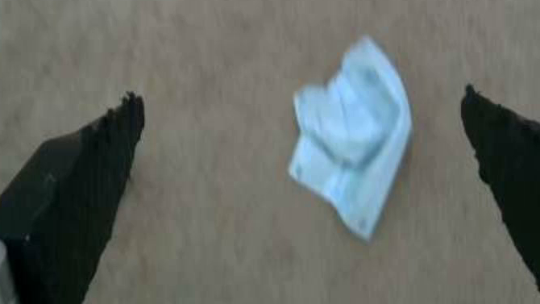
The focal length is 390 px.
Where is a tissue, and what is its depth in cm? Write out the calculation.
Pixel: (352, 130)
Edges: (294, 110), (404, 153)
Apparent size = √((404 - 294)² + (153 - 110)²) = 118 px
Real size ≈ 10.3 cm
Depth = focal length · real size / apparent size = 390 · 10.3 / 118 = 34.0 cm
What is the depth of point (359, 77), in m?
0.349
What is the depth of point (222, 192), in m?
0.370
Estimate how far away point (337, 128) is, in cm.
34.4
